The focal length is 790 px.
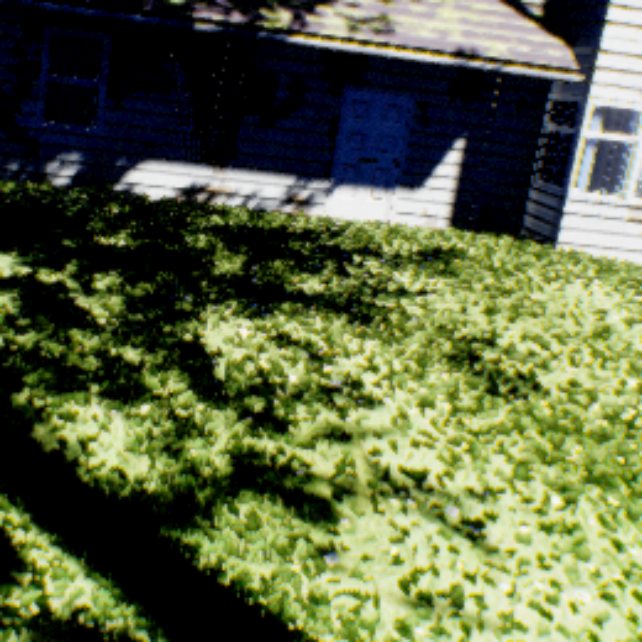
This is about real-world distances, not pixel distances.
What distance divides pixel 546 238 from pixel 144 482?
969cm

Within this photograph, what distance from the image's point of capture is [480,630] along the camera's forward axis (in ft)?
17.6

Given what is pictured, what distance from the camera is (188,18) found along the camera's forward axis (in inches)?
420

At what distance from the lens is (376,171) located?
1346cm

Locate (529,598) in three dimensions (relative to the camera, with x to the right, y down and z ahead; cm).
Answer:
(130, 175, 570)

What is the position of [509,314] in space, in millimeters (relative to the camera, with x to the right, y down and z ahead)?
(2327, -152, 10582)

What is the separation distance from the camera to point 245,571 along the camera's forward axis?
17.1 ft

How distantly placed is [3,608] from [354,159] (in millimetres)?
10120

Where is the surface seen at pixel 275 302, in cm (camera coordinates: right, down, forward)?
(-56, -25, 913)

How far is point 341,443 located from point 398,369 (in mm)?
1546

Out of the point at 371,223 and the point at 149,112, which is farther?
the point at 371,223

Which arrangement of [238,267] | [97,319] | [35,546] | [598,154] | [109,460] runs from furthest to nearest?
[598,154]
[238,267]
[97,319]
[109,460]
[35,546]

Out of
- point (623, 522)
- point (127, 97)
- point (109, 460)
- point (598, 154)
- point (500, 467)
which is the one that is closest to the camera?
point (109, 460)

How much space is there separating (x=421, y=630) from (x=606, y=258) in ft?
31.6

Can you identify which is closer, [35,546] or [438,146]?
[35,546]

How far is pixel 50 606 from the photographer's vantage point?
4.52 meters

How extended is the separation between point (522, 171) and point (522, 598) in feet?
31.6

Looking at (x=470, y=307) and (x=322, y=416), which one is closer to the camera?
(x=322, y=416)

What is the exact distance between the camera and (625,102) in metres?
12.8

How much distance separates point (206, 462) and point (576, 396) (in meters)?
4.31

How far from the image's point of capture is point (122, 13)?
33.5 ft

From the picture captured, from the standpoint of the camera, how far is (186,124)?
40.5ft

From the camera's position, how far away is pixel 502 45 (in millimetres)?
12179
